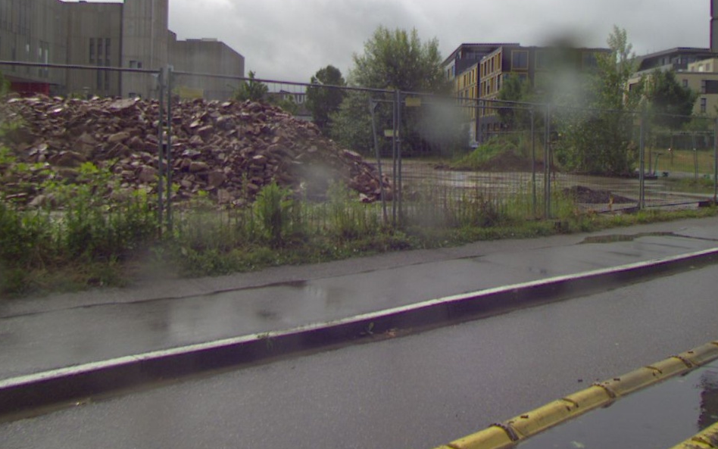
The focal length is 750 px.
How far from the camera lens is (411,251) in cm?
941

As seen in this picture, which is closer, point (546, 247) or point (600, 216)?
point (546, 247)

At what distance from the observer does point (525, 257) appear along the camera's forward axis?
940 cm

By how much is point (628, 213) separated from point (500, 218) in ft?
12.4

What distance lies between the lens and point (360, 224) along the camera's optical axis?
9733 millimetres

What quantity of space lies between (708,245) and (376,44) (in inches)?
1652

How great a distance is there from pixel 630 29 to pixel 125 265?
29.5m

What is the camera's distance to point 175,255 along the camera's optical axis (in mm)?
7604

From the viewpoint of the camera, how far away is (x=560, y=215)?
494 inches

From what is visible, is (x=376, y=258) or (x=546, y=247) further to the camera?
(x=546, y=247)

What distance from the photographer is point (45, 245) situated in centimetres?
713

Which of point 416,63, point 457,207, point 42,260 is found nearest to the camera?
point 42,260

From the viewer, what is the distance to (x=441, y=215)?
1085cm

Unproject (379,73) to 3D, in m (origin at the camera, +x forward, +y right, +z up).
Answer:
(51.27, 1.44, 10.08)

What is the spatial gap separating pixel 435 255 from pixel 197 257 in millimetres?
2953

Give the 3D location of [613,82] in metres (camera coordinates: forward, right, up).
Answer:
(32.94, 11.18, 6.00)

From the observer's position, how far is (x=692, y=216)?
49.1 ft

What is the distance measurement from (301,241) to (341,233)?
2.32 ft

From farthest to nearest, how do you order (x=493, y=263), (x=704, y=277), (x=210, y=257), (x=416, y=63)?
(x=416, y=63), (x=704, y=277), (x=493, y=263), (x=210, y=257)

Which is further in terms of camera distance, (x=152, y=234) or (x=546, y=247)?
(x=546, y=247)

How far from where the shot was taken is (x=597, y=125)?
112 feet

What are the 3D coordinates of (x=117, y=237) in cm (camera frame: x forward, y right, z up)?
(756, -243, -12)

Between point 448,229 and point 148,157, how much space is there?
7247 mm
